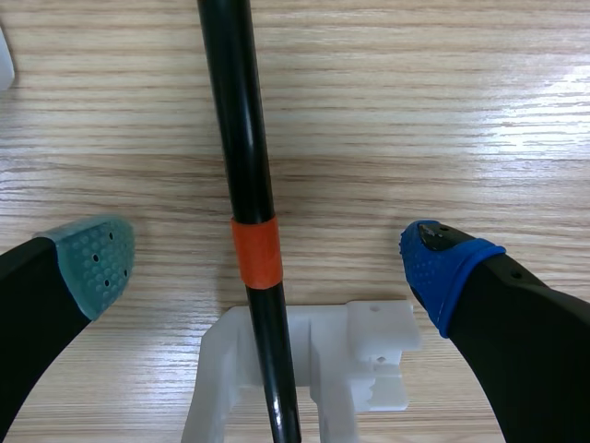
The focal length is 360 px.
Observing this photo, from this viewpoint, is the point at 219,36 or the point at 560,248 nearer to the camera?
the point at 219,36

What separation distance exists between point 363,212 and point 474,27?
0.064 metres

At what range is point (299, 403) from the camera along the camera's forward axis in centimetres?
19.2

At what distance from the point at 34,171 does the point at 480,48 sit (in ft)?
0.473

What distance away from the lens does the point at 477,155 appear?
117mm

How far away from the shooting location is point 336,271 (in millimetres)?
142

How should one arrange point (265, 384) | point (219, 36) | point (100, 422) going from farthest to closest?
point (100, 422) > point (265, 384) > point (219, 36)

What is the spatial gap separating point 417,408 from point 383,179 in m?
0.142

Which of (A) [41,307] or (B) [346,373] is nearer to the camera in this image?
(A) [41,307]

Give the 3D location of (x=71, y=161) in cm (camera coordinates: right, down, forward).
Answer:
(-7.5, -1.9, 11.7)

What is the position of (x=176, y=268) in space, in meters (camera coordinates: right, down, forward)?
(-0.049, 0.019, 0.141)

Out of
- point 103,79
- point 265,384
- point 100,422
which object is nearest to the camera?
point 103,79

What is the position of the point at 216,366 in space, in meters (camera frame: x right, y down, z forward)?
(-0.032, 0.056, 0.136)

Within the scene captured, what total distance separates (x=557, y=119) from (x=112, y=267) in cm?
14.4

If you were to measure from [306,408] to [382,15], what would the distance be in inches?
7.29

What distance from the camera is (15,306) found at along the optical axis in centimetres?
7.8

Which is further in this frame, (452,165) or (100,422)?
(100,422)

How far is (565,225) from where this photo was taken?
130mm

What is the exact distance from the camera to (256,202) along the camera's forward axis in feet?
0.314

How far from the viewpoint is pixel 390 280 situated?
144 mm

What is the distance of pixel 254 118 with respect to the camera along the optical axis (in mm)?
87

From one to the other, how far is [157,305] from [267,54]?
11.0 centimetres

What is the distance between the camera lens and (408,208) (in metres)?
0.127
